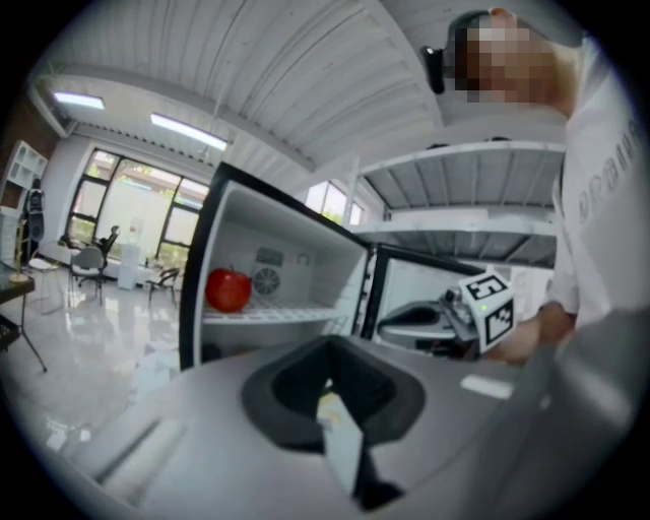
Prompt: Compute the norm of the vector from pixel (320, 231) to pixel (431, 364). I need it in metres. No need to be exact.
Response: roughly 0.30 m

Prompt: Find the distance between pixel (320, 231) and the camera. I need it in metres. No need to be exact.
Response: Close to 0.32 m.

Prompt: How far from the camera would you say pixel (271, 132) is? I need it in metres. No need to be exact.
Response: About 1.76 m.

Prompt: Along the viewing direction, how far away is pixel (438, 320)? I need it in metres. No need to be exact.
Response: Approximately 0.18 m.

